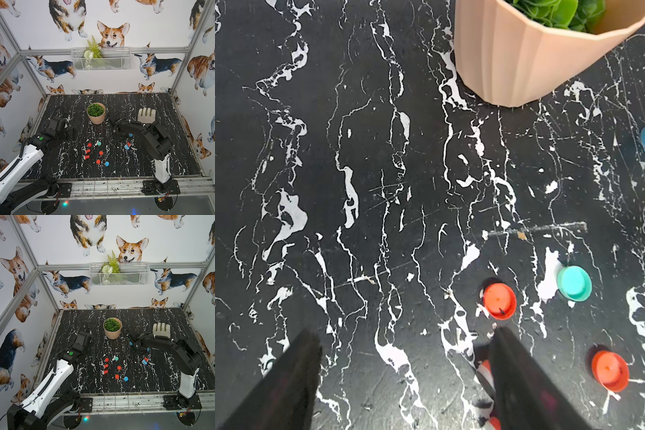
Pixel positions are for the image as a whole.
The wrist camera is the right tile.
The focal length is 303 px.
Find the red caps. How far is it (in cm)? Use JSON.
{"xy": [498, 301], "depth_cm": 25.1}
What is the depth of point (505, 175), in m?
0.279
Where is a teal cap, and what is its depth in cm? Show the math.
Position in the image: (574, 282)
Edge pixels: (557, 283), (591, 283)
Size in pixels = 591 - 557 = 34 px
Physical size ~ 3.0 cm
Distance = focal length * physical size / size in pixels = 303 * 3.0 / 34 = 26.7 cm
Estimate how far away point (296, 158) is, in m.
0.273
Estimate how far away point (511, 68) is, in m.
0.218
